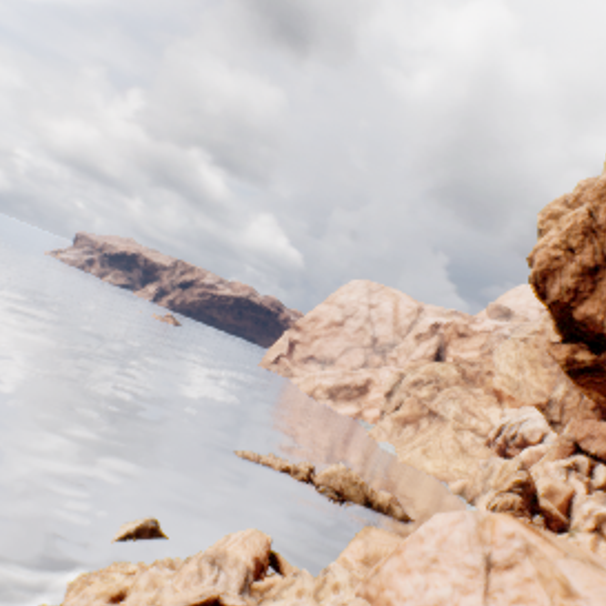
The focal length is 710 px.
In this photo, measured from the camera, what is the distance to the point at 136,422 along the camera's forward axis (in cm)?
6319

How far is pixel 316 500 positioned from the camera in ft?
201

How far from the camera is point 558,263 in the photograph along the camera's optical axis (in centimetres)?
5178

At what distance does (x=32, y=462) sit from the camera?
43.6m

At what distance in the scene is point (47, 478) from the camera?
4210cm

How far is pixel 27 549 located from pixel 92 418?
26720mm

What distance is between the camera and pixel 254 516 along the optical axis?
165ft

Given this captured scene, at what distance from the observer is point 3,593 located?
93.0ft

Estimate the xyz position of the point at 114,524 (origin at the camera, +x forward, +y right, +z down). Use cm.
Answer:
(3921, -1015, 1193)

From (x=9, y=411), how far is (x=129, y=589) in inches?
1157

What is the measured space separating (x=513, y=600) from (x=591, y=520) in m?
62.8

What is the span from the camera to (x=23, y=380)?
6220cm

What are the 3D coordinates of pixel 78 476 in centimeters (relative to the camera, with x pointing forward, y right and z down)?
(4440, -1369, 1053)

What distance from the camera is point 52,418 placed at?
178 ft

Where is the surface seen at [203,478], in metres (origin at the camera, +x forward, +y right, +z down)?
(54.42, -7.49, 13.15)

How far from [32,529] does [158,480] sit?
49.9ft

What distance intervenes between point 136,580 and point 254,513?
82.0 ft
